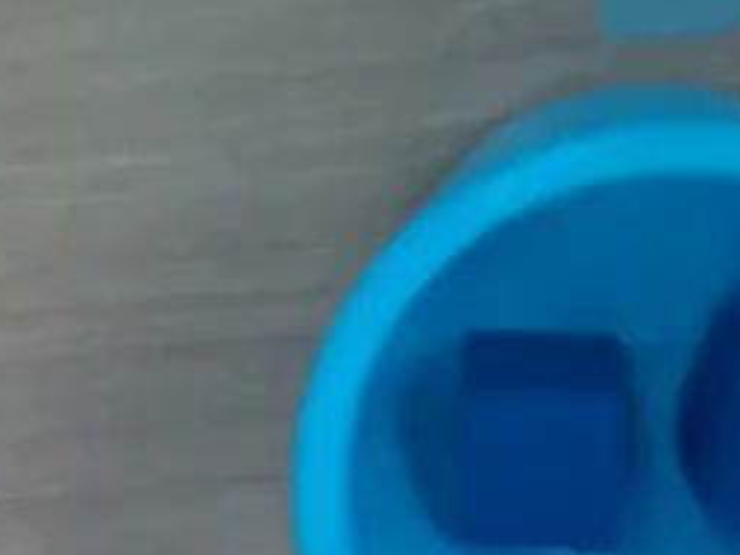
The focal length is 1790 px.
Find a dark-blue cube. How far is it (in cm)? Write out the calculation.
Pixel: (541, 444)
Edge pixels: (537, 548), (547, 337)
Apparent size = sqrt((547 - 537)^2 + (548 - 337)^2) = 211 px
Physical size: about 3.3 cm
Depth = focal length * physical size / apparent size = 1790 * 3.3 / 211 = 28.0 cm
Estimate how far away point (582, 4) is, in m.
0.290
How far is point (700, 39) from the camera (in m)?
0.289
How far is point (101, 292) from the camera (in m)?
0.308
